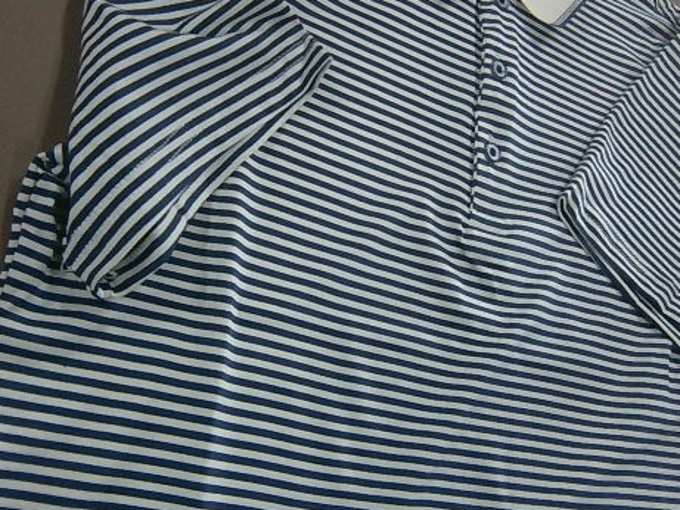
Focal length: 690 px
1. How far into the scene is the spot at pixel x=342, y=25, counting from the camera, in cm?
35.3 cm or so.
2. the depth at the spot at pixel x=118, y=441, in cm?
About 26.5 cm from the camera.
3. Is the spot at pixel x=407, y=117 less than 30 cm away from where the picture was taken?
Nope.
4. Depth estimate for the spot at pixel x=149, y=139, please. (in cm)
Close to 28.2 cm.
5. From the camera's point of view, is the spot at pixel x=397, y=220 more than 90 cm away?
Nope.
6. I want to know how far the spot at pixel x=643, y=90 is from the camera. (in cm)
45.0 cm or so.
